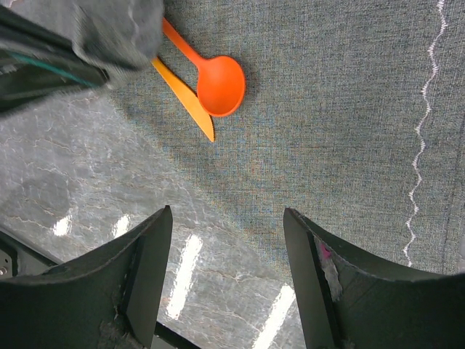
- Fingertips to the orange utensil at (x=221, y=78), what's the distance? (in inches) Return JSON.
- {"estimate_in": 4.2}
